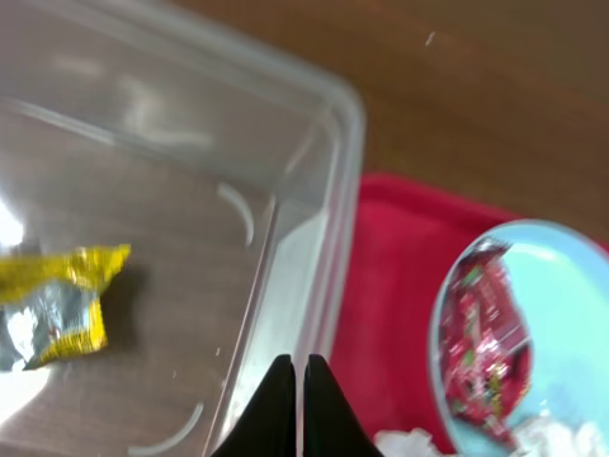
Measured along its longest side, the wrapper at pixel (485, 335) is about 0.11 m.
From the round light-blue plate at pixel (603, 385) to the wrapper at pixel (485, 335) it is 0.11 m.
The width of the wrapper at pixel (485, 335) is 0.05 m.
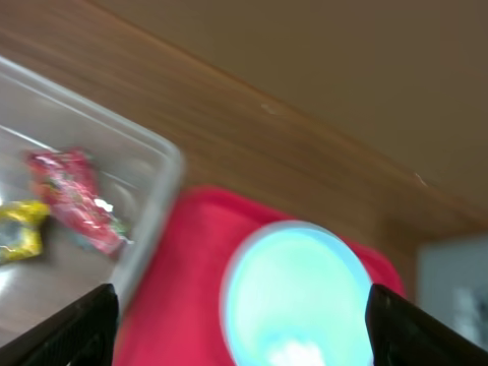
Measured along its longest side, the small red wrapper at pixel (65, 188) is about 0.10 m.
